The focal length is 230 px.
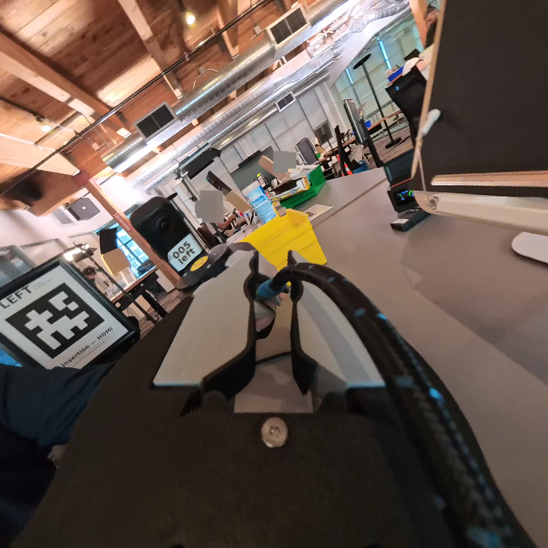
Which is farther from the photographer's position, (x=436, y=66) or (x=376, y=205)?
(x=376, y=205)

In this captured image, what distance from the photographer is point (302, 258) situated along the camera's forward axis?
0.123 meters

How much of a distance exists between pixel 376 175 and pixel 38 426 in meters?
1.004

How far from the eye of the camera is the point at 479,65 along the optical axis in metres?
0.173

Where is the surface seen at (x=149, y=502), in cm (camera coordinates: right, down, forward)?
(-2.2, 4.0, 4.0)

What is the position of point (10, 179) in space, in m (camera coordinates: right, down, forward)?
(-4.465, -1.595, 3.899)

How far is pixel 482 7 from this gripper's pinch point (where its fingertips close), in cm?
23.9

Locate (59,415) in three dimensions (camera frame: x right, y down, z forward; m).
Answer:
(-0.335, 0.221, 0.359)

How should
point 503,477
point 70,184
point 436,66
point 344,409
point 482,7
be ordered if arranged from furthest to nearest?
point 70,184 > point 436,66 > point 482,7 > point 503,477 > point 344,409

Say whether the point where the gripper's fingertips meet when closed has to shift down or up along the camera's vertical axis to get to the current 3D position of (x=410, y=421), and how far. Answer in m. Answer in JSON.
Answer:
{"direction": "down", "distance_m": 0.050}

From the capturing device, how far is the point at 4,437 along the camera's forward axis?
32.6cm

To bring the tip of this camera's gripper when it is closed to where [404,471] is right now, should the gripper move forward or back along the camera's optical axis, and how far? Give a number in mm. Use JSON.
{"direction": "back", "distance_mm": 109}

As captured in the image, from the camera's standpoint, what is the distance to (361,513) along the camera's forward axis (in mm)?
39

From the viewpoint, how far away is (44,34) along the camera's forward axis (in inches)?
96.41

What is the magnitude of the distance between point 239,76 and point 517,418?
5284 millimetres

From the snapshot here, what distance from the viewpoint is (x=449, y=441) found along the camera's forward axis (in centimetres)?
5.2

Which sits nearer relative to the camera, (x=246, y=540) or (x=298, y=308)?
(x=246, y=540)

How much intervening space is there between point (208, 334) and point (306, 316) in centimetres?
3.6

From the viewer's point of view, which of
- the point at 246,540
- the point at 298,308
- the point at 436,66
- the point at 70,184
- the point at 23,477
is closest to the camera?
the point at 246,540

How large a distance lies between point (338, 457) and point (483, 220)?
0.606 ft

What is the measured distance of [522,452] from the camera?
12.3 centimetres

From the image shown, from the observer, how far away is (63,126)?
3.663m

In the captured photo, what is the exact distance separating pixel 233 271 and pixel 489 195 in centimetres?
19.3

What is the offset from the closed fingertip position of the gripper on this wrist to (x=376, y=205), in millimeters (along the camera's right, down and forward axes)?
(249, -153, 408)

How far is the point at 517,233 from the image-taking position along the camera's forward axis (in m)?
0.245

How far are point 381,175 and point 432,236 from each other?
52.8cm

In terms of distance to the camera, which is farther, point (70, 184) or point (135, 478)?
point (70, 184)
